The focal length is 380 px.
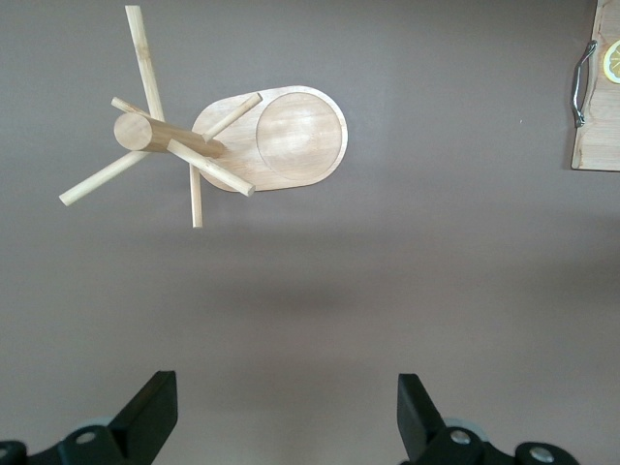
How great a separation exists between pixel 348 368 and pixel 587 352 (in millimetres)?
403

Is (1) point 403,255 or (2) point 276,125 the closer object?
(2) point 276,125

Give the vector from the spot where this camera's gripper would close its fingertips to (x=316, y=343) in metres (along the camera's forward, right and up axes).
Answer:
(0.423, 0.015, -0.104)

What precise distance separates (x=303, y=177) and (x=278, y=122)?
0.271ft

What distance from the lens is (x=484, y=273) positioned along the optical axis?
0.58m

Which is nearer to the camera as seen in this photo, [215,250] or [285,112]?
[285,112]

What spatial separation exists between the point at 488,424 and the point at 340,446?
10.06 inches

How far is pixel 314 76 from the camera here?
20.25 inches

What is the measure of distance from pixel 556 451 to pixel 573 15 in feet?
2.09

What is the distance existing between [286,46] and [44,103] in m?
0.33

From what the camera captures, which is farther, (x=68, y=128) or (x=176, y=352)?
(x=176, y=352)

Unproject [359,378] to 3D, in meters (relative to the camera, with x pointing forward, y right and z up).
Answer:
(0.603, 0.075, -0.228)

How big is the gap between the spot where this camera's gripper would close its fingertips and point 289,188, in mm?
399

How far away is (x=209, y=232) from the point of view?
54.5cm

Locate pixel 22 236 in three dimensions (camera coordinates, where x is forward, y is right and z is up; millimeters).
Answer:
(530, -413, 0)

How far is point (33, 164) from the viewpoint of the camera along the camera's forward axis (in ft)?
1.68

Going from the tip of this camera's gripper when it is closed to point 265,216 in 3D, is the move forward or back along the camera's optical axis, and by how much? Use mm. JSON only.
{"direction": "forward", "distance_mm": 382}

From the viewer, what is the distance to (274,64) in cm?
50.9

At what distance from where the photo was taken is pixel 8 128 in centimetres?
50.2

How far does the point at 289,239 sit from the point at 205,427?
0.34 metres

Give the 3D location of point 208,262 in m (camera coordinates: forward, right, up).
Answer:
(0.553, -0.154, -0.037)

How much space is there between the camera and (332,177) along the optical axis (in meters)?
0.54

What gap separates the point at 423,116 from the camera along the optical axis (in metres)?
0.53

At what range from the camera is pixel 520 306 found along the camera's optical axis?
59.7 cm

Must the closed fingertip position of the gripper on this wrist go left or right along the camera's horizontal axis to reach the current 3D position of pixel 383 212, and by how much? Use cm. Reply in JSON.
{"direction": "right", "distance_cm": 11.4}
